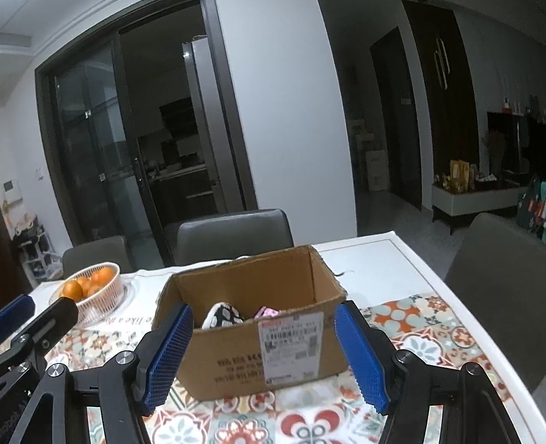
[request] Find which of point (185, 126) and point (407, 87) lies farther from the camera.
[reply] Point (185, 126).
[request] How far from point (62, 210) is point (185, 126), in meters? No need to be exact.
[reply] ~2.3 m.
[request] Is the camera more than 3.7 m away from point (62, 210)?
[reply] No.
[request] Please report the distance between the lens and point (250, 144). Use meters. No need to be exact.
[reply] ~1.4 m.
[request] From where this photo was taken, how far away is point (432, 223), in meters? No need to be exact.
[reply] ~2.2 m.
